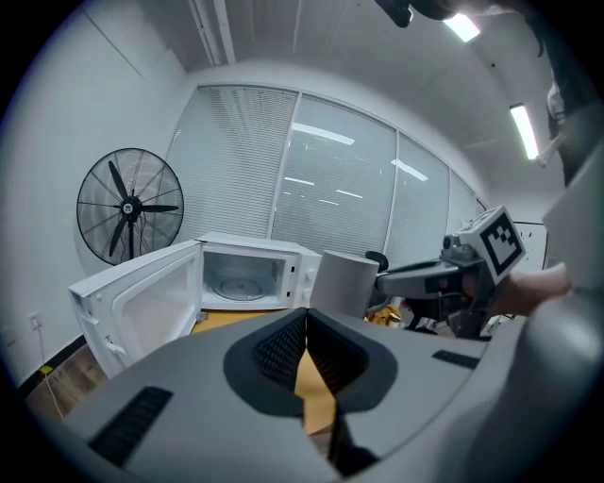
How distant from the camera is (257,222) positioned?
1.088 meters

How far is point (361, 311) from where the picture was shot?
17.7 cm

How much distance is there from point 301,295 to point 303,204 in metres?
0.792

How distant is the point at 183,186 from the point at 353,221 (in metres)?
1.496

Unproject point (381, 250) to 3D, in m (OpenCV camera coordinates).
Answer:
(0.768, 0.092, 1.308)

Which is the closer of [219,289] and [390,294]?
[390,294]

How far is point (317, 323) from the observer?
9.5 centimetres

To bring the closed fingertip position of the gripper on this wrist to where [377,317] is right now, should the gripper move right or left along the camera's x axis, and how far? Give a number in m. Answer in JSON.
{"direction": "right", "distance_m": 0.508}

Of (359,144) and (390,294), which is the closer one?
(390,294)

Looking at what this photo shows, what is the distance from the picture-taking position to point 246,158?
1013mm

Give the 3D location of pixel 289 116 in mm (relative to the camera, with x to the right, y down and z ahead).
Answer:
(-131, -1108, 1023)

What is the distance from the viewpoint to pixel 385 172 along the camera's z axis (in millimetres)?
1232

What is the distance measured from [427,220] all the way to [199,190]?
2.372 metres

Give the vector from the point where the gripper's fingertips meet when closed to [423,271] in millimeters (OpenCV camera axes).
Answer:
(136, -17, 31)

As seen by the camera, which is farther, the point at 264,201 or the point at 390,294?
the point at 264,201

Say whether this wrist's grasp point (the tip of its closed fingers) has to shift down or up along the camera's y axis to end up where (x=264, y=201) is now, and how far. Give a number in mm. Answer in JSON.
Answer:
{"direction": "up", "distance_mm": 368}

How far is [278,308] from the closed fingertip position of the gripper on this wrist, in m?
0.481

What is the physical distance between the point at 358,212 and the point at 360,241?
267mm

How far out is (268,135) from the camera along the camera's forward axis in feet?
3.340

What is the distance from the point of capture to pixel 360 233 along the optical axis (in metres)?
1.246

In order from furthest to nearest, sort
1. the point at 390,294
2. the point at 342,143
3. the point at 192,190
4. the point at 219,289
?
the point at 342,143 → the point at 192,190 → the point at 219,289 → the point at 390,294

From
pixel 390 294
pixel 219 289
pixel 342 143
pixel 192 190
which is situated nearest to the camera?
pixel 390 294

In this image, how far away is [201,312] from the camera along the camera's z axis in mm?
383

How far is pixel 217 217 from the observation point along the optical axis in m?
1.024

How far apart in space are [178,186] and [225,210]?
1.289ft

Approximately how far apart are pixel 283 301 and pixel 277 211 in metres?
0.753

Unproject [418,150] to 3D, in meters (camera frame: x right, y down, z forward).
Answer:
(1.399, -1.112, 1.286)
